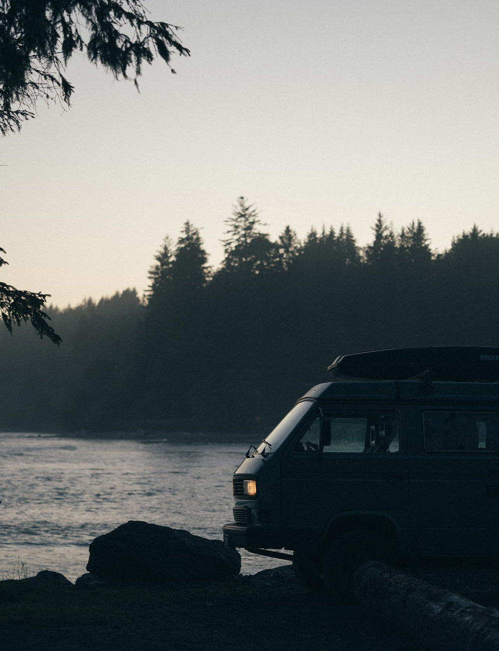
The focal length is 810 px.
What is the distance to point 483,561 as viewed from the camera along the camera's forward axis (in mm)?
9961

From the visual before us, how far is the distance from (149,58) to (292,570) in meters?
7.89

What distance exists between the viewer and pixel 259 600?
10328 mm

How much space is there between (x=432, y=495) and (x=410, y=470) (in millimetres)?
413

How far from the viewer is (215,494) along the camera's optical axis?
3575 cm

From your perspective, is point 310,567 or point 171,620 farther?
point 310,567

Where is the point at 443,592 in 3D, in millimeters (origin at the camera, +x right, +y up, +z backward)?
(1885, -2591, -7844)

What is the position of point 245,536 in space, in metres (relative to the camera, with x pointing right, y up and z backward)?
(-0.05, -2.54, -9.74)

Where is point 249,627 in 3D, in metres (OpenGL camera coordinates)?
(0.00, -3.24, -8.70)

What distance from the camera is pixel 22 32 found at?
33.0 ft

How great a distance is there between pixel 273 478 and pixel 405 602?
7.35ft

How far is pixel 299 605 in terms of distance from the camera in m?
9.84

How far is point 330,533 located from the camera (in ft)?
32.2

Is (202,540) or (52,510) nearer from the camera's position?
(202,540)

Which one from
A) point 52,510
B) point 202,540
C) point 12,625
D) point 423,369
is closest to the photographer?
point 12,625

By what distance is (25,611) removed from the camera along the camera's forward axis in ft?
30.9

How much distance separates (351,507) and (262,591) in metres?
2.21

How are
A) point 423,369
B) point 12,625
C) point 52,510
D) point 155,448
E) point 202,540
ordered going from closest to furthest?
point 12,625
point 423,369
point 202,540
point 52,510
point 155,448

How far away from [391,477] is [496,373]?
7.11 ft

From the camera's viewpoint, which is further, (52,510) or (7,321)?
(52,510)

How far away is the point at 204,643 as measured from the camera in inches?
311

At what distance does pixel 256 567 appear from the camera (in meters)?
17.8

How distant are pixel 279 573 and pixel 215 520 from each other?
15442 mm
